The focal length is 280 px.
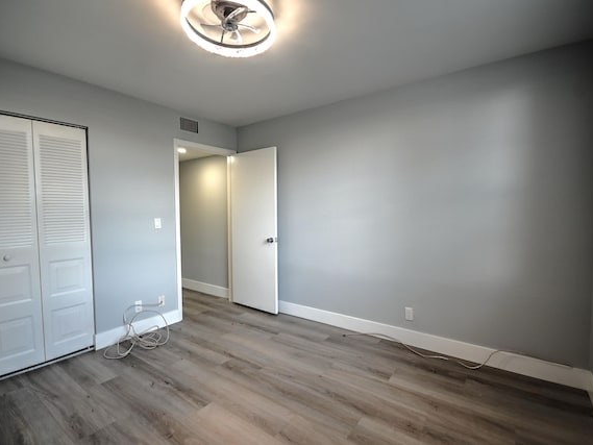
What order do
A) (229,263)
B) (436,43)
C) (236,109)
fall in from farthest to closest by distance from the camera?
(229,263) → (236,109) → (436,43)

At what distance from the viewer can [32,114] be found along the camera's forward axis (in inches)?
93.2

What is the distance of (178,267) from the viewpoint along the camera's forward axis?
3.45 m

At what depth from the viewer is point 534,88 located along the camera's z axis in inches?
85.1

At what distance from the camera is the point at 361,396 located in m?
2.03

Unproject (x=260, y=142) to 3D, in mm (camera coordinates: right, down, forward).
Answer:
(-490, -1086, 3851)

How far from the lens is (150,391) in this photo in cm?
210

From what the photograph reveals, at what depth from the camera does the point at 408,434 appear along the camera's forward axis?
66.2 inches

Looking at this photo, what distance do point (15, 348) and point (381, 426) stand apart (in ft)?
9.48

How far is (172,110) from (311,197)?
1912 mm

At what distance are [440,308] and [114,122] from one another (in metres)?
3.63

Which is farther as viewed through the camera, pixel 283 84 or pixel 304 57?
pixel 283 84

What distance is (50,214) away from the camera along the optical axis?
2.47 meters

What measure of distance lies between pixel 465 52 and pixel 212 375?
321cm

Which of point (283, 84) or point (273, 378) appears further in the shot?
point (283, 84)

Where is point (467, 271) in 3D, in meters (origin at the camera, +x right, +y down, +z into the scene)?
(1.49, 0.43, 2.46)

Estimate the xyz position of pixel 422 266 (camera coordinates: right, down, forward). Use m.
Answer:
(1.20, 0.42, 2.68)

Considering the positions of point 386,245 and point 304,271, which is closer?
point 386,245

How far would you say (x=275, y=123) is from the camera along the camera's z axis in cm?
367

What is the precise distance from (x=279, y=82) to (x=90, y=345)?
10.1 ft

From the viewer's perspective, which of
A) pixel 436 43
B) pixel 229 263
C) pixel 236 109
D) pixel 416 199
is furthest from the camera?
pixel 229 263

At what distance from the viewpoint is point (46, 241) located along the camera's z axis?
246 centimetres

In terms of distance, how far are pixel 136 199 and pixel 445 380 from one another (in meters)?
3.32
